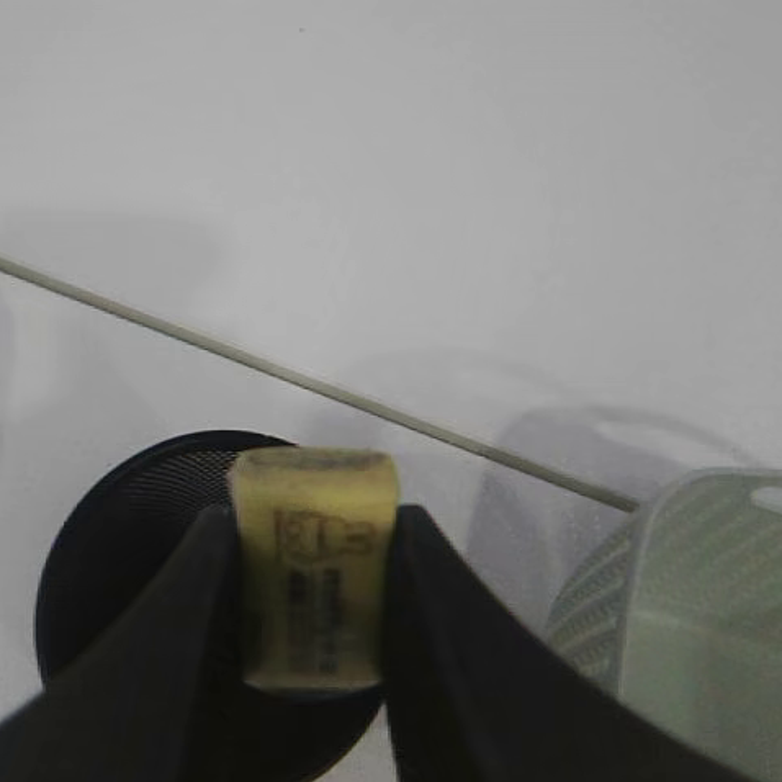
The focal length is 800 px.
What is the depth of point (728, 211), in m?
0.419
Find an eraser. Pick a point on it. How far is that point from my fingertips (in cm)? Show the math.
Where the fingertips would meet: pixel (307, 529), depth ≈ 12.1 cm
Eraser: pixel (313, 563), depth ≈ 10.7 cm
Ahead = object depth - fingertip depth = 10.7 - 12.1 = -1.4 cm
Right of the fingertips ≈ 0.1 cm
Down from the fingertips ≈ 0.2 cm
Distance = sqrt(ahead^2 + right^2 + down^2) = sqrt((-1.4)^2 + 0.1^2 + 0.2^2) = 1.4 cm
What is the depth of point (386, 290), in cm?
35.9
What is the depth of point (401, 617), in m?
0.097
